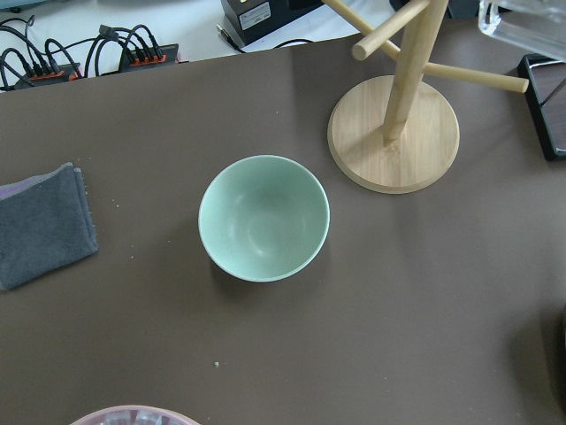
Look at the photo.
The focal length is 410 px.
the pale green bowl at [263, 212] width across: 13 cm
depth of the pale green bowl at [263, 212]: 46 cm
